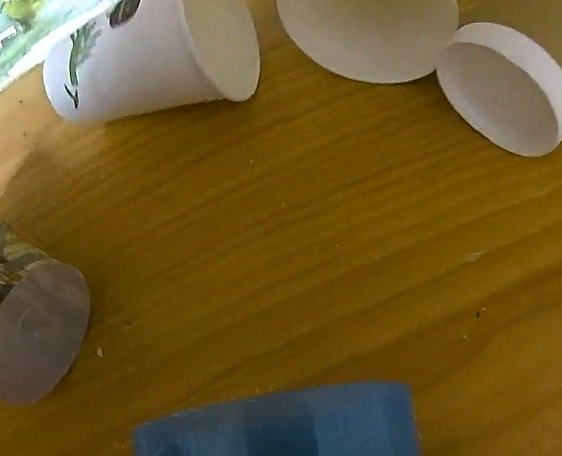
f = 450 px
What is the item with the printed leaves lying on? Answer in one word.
Table
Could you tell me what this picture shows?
A wooden table seen from above with a white leaf-print paper cup on its side, other pale round items near the edges, and a blue object at the bottom.
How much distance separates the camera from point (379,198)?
166 millimeters
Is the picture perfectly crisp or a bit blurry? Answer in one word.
Blurry
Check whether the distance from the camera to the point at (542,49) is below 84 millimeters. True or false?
false
